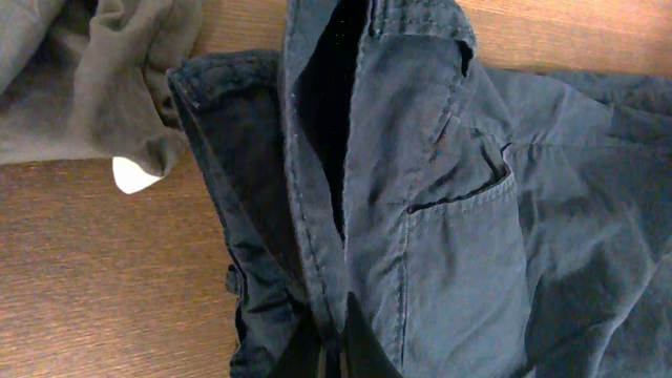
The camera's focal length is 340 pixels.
Question: Camera distance of the point at column 125, row 347?
Answer: 156 mm

Question: Need depth of the point at column 50, row 269 from the camera.
Answer: 147 mm

Question: Give the depth of the point at column 198, row 265 relative to the camera.
Answer: 170 mm

Question: Tell me the distance between the camera and the navy shorts at column 452, row 261.
Answer: 214 mm

Question: What's the z-distance of the point at column 604, row 357 from the camera?
Answer: 254 mm

Question: Camera-to-point at column 132, row 270 range?
Answer: 159 mm

Question: How far from the camera would you say the point at column 116, row 46 is?
Answer: 117 mm

Question: I want to know how far the navy shorts at column 452, row 261 is from the point at column 132, row 270.
Answer: 177 mm

